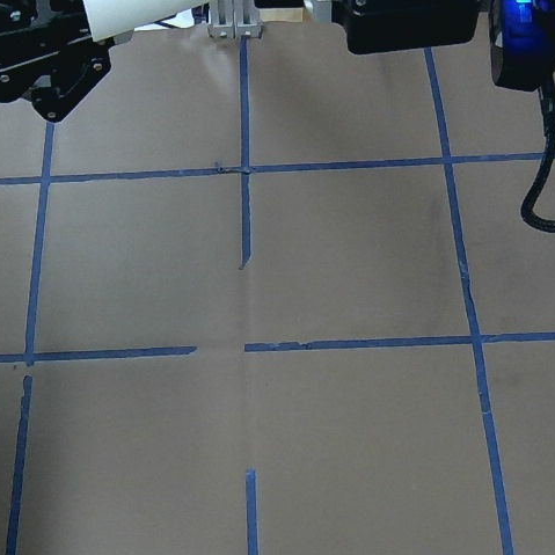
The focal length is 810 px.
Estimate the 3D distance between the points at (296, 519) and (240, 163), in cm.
44.2
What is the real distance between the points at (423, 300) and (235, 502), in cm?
30.8
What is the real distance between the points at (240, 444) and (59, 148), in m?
0.449
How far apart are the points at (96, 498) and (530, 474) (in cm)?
43.7
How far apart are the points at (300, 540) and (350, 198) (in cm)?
40.6
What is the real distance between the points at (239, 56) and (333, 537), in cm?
62.6
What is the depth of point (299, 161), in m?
0.980
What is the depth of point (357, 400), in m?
0.854
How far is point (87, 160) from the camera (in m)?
0.997
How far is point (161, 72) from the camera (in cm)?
105.1
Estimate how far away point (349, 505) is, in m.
0.806
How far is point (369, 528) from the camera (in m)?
0.797
